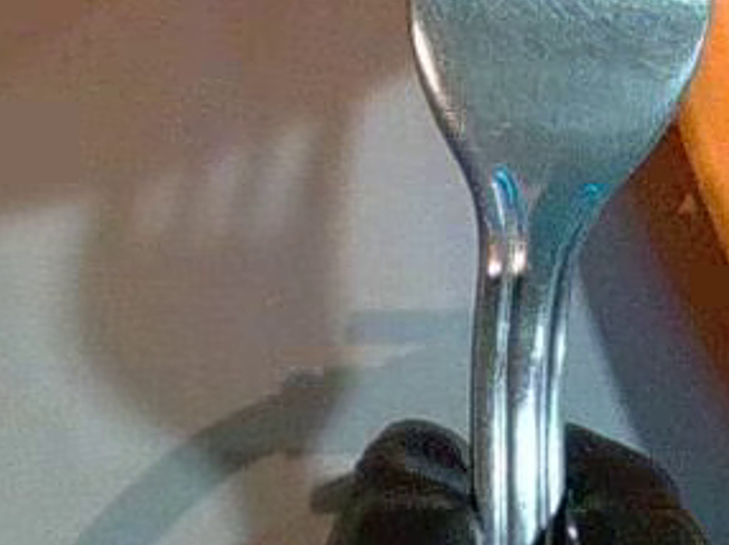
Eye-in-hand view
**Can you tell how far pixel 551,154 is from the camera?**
Depth: 9.6 cm.

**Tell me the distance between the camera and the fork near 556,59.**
9.8 cm or so.

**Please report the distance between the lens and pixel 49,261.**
About 12.1 cm from the camera.

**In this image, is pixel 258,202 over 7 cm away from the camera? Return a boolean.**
True

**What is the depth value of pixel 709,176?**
Estimated at 11.4 cm.

